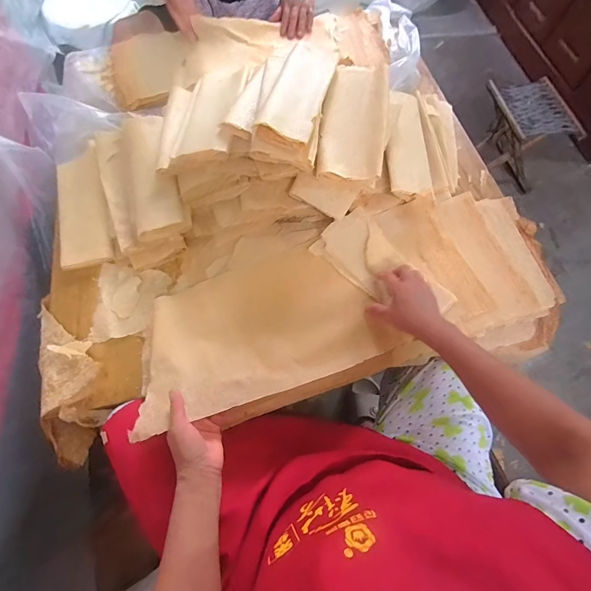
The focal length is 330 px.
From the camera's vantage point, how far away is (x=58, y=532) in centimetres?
64.6

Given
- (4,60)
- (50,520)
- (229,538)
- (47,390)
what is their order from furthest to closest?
(4,60) > (50,520) > (47,390) > (229,538)

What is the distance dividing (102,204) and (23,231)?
0.739ft

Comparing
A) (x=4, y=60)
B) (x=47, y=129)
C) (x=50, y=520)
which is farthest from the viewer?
(x=47, y=129)

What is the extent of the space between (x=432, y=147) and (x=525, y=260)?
0.309m

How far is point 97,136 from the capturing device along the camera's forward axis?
72.3 centimetres

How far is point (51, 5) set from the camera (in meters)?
1.128

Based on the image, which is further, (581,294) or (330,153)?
(581,294)

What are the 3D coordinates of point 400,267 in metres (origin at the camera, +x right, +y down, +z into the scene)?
(0.187, -0.049, 0.587)

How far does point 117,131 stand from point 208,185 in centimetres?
26.0

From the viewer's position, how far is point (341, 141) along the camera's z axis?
630mm

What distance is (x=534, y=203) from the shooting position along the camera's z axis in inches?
54.90

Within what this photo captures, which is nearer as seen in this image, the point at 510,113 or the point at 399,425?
the point at 399,425

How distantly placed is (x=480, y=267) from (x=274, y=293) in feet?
1.353

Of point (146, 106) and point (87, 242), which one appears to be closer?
point (87, 242)

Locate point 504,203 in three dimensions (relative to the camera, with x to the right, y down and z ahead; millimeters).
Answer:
(466, -204, 739)

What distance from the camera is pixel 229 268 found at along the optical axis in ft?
2.127

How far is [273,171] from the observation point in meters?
0.619

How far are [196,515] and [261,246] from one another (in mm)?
453

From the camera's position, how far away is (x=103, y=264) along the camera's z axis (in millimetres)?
673

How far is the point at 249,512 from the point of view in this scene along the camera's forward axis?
0.461m

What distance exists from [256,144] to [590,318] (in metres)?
1.394

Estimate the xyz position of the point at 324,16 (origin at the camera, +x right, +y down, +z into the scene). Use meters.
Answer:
(0.082, -0.794, 0.942)
